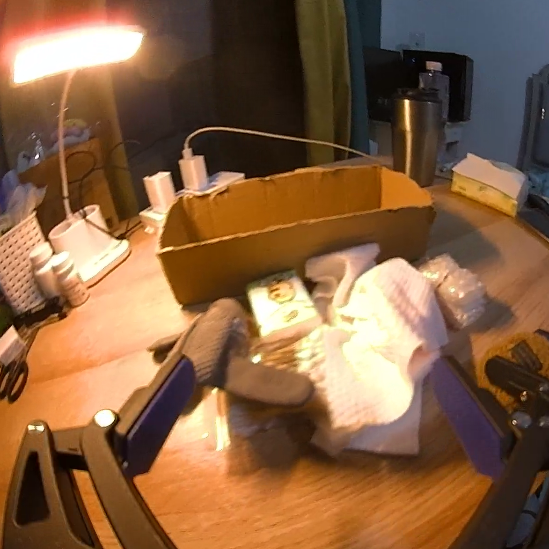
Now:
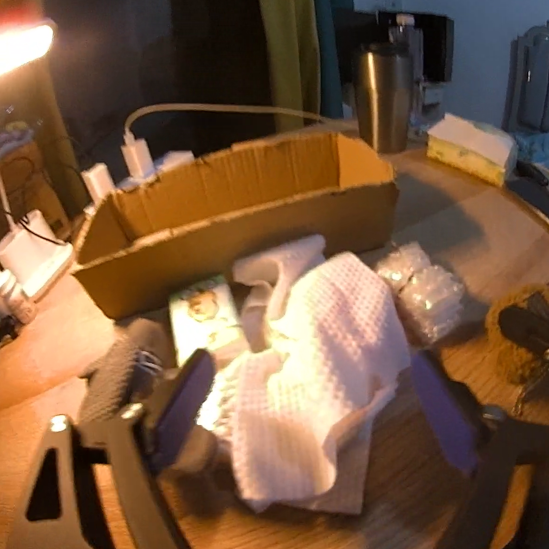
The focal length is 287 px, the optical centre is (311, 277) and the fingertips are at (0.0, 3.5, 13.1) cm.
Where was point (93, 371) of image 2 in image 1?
[170, 342]
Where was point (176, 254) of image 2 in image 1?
[260, 246]
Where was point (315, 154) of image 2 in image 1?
[362, 181]
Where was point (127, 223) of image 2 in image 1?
[193, 227]
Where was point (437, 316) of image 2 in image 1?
[467, 305]
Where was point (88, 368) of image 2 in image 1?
[159, 342]
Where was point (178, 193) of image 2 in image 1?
[243, 204]
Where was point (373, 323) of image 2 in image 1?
[422, 304]
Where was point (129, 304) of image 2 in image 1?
[199, 293]
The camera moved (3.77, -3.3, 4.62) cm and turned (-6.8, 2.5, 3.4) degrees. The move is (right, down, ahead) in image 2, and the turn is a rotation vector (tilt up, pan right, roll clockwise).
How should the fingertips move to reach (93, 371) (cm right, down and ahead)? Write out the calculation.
Match in image 1: (170, 342)
Lens distortion: too large to triangulate
Depth ≈ 16.0 cm
Right of the camera ≈ -16.3 cm
Down from the camera ≈ 7.0 cm
From the fingertips = (right, down, depth) - fingertips = (-16.3, 7.0, 16.0) - (0.0, 3.5, 13.1) = (-16.3, 3.5, 2.9) cm
Between the fingers? no
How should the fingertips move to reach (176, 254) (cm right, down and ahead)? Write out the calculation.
Match in image 1: (260, 246)
Lens distortion: too large to triangulate
Depth ≈ 17.5 cm
Right of the camera ≈ -9.0 cm
Down from the camera ≈ -1.6 cm
From the fingertips = (right, down, depth) - fingertips = (-9.0, -1.6, 17.5) - (0.0, 3.5, 13.1) = (-9.0, -5.1, 4.4) cm
Between the fingers? no
